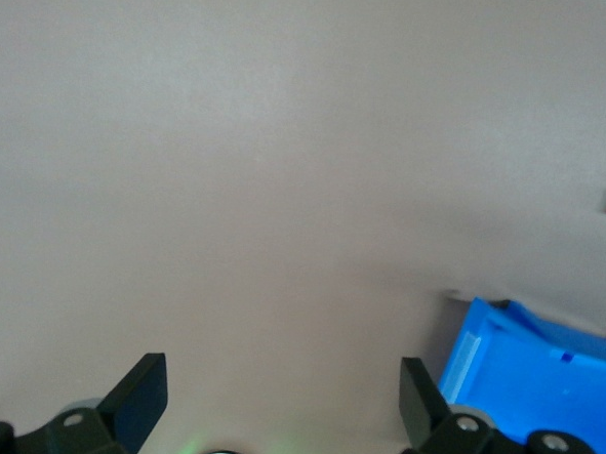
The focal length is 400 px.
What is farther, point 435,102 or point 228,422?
point 228,422

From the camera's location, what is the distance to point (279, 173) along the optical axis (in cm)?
58.5

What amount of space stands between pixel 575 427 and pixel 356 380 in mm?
352

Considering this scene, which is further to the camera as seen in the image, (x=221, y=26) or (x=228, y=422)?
(x=228, y=422)

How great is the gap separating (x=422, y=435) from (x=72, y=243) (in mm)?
666

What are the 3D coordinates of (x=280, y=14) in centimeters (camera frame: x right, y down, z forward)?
(-3.0, -28.7, 53.8)

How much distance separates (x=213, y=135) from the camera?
583mm

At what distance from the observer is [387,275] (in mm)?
600

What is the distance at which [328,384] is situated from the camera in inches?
25.50

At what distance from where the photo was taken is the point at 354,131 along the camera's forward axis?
561 mm

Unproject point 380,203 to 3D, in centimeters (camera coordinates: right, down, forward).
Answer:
(11.4, -3.4, 57.9)

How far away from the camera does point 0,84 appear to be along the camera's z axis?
1.972ft

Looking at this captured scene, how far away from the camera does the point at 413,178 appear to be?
0.567m

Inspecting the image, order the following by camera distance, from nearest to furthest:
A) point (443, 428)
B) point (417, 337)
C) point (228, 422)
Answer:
point (443, 428) → point (417, 337) → point (228, 422)

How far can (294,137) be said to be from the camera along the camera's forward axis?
57.2cm

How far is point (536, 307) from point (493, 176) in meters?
0.211

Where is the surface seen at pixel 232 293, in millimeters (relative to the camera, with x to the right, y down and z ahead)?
(-112, 106, 632)

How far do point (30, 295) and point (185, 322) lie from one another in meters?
0.271

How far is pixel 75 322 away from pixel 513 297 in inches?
27.89

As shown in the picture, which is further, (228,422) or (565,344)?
(228,422)

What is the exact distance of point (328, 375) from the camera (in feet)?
2.113

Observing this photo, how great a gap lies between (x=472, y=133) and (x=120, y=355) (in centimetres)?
66.1

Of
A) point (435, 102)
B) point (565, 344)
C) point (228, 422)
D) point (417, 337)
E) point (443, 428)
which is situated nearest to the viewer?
point (443, 428)
